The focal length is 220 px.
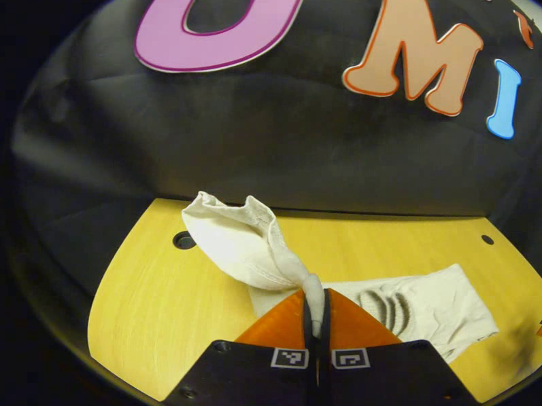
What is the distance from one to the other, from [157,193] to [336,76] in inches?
17.62

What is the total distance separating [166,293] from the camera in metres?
0.284

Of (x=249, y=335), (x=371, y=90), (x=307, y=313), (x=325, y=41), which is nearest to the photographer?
(x=249, y=335)

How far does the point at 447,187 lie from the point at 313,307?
1.898ft

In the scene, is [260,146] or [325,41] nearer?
[325,41]

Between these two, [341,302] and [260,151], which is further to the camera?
[260,151]

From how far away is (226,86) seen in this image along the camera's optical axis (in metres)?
0.291

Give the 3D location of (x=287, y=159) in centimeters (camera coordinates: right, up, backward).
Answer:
(2.9, 9.3, -40.2)

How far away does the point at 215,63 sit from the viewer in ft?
0.842

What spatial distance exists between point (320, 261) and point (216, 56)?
424 mm

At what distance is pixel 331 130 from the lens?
1.177ft

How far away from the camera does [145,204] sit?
472mm

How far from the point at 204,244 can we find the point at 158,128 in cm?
27.2

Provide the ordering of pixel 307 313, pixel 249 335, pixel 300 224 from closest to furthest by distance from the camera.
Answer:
pixel 249 335 → pixel 307 313 → pixel 300 224

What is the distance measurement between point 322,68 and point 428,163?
0.351 meters

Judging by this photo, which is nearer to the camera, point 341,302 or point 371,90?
point 341,302

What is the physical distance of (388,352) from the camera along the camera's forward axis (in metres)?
0.054

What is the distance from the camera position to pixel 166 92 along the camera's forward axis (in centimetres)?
28.8

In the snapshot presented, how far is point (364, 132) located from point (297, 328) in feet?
1.270

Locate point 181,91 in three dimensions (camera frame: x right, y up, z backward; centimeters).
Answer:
(-15.6, 19.6, -29.0)

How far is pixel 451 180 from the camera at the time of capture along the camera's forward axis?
0.435m

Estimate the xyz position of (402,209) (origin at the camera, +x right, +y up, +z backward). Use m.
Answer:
(0.347, -0.022, -0.505)

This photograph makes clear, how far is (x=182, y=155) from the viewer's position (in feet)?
1.254
